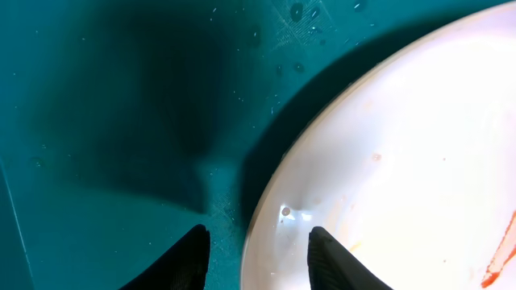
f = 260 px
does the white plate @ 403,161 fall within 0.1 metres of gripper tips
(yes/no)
yes
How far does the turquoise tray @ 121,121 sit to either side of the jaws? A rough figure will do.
2 inches left
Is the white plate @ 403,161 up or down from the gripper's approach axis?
up
